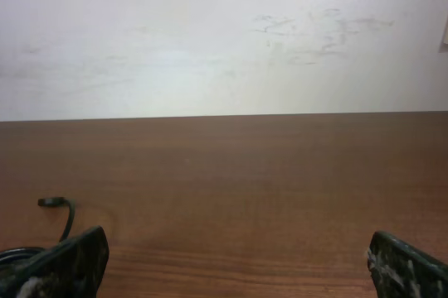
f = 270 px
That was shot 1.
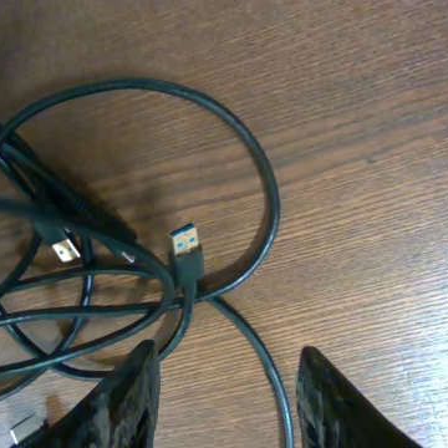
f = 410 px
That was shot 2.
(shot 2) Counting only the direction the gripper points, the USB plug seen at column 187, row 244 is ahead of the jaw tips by 12.5cm.
